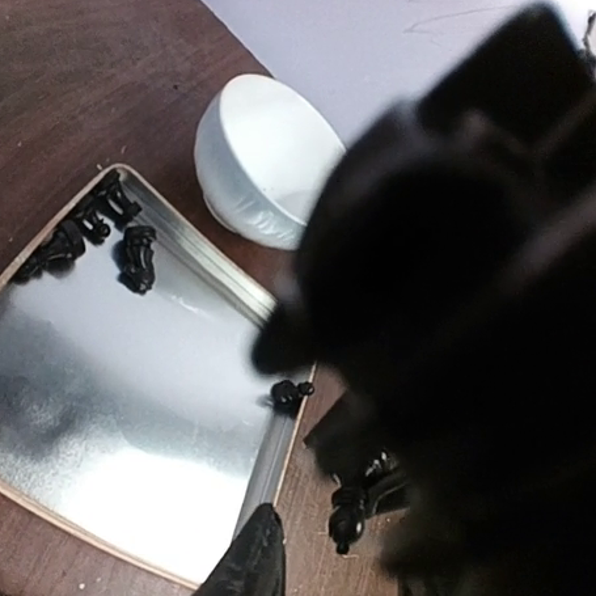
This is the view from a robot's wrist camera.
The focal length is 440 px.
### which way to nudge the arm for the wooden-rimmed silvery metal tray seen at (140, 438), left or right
left

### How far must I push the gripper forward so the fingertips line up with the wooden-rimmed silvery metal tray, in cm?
7.5 cm

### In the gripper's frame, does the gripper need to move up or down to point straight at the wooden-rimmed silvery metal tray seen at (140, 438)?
down

